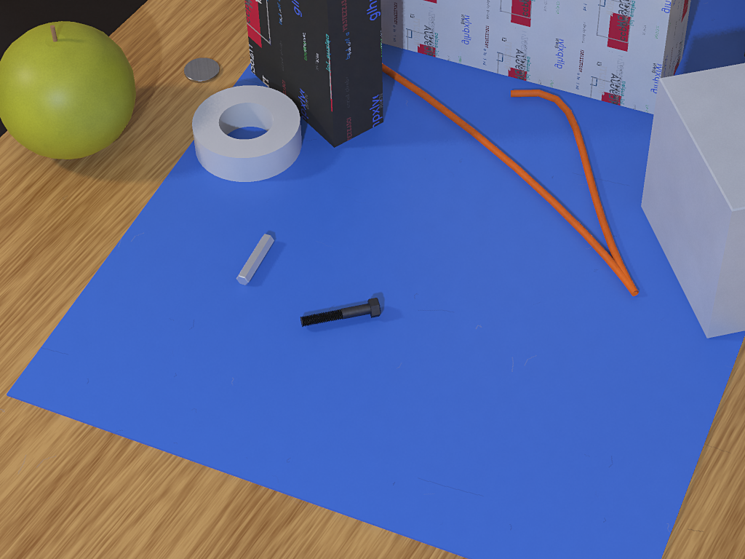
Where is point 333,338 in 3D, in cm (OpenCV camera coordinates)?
(-2.1, 3.1, 88.9)

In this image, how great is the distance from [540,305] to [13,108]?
31.6cm

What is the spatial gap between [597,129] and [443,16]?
4.59 inches

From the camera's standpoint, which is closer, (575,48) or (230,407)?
(230,407)

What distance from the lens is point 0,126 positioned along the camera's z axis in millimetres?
2368

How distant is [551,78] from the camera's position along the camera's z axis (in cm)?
101.5

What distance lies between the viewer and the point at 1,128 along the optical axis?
2364 millimetres

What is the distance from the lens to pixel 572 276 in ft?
3.00

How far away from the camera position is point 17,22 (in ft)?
8.28

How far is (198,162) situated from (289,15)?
0.10 meters

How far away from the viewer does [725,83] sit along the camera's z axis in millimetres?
875

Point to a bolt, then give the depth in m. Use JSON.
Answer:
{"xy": [344, 313], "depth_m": 0.892}

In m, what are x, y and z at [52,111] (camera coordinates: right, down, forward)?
(-0.179, -0.094, 0.937)

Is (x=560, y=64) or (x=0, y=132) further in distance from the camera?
(x=0, y=132)

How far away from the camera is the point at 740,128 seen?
0.85 meters

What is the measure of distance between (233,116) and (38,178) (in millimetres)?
120

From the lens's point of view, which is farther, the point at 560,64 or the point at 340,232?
the point at 560,64

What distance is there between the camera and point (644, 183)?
0.96m
